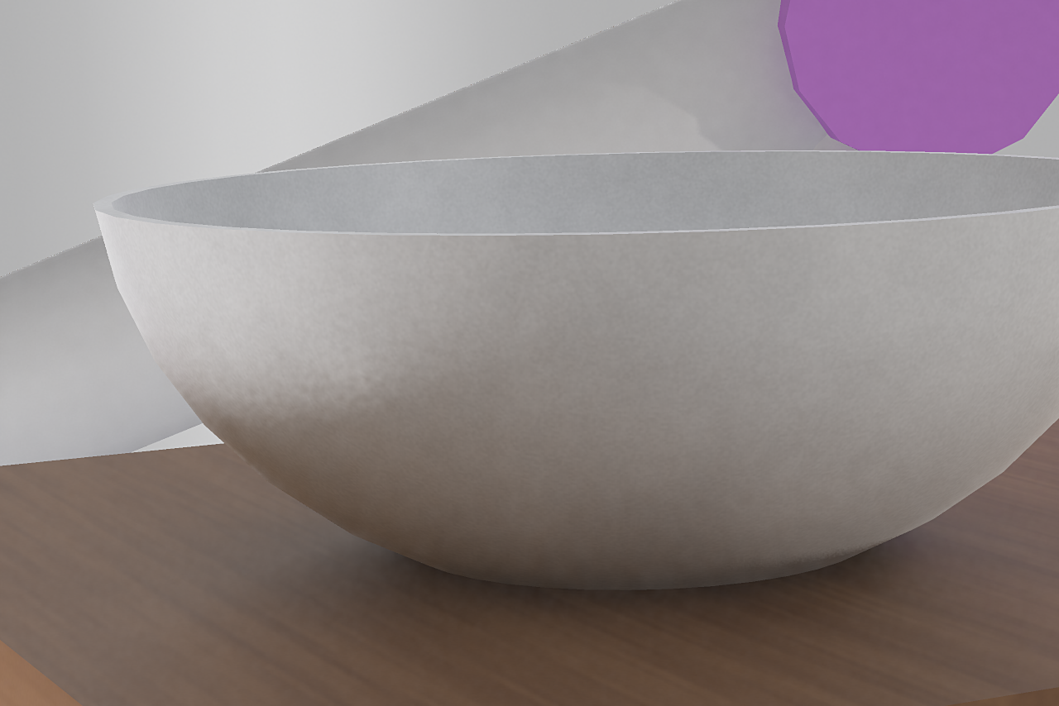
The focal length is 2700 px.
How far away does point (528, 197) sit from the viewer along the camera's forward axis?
54.8 centimetres

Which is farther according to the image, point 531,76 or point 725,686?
point 531,76

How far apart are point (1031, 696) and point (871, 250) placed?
0.216 ft

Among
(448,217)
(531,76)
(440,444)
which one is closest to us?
(440,444)

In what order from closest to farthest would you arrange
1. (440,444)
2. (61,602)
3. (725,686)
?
(725,686)
(440,444)
(61,602)

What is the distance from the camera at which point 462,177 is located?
54.5 cm

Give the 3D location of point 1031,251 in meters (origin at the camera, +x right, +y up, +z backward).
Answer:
(0.073, 0.015, -0.395)

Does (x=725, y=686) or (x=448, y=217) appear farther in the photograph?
(x=448, y=217)

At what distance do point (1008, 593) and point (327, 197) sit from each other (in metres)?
0.17

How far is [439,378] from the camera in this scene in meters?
0.39

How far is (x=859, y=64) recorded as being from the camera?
941 millimetres

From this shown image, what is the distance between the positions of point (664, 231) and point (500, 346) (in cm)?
2.9

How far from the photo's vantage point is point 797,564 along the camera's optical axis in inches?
16.97

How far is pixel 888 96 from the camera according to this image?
94.3 centimetres

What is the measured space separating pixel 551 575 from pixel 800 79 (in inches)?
21.21

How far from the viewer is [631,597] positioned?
427mm

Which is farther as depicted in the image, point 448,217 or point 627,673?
point 448,217

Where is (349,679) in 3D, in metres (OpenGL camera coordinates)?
(-0.025, -0.046, -0.381)

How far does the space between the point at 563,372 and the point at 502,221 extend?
16.6 centimetres

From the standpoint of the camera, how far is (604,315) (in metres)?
0.38

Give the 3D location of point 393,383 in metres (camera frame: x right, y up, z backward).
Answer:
(-0.020, -0.004, -0.392)

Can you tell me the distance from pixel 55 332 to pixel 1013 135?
1.139 ft

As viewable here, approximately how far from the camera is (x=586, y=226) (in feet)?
1.80
